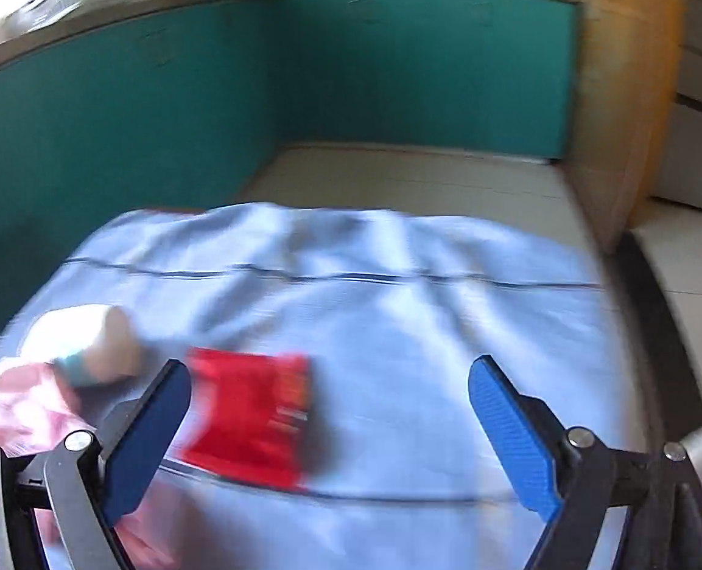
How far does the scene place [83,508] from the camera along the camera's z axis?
4.7cm

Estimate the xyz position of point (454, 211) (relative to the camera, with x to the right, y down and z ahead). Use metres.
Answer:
(0.351, -0.244, 1.215)

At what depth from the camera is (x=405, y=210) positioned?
1.23 metres

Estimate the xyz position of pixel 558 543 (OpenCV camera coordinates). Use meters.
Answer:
(0.035, 0.044, 0.044)

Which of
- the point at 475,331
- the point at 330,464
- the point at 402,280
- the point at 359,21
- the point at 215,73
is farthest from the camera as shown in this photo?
the point at 359,21

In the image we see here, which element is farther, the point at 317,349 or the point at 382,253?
the point at 382,253

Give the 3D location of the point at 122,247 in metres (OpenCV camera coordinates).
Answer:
(-0.231, -0.035, 0.328)

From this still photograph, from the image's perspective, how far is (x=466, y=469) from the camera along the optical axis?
0.18 m

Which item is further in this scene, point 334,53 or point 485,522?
point 334,53

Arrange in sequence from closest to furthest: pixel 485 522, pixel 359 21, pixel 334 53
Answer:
pixel 485 522 → pixel 359 21 → pixel 334 53

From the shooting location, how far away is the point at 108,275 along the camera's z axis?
30.4cm

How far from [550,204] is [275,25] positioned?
130.8cm

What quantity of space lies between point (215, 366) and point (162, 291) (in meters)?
0.12

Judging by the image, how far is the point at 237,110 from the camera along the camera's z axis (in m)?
1.20

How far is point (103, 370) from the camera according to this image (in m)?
0.20

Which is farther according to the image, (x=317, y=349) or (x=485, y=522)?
(x=317, y=349)

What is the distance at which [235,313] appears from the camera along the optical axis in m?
0.26

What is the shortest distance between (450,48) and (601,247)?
91.8 centimetres

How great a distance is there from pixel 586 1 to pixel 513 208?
90.1 centimetres

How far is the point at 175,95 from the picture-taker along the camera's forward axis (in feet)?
2.85

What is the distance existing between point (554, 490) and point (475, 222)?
294mm

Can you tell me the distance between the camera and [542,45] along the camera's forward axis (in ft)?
3.58

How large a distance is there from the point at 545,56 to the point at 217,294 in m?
1.51
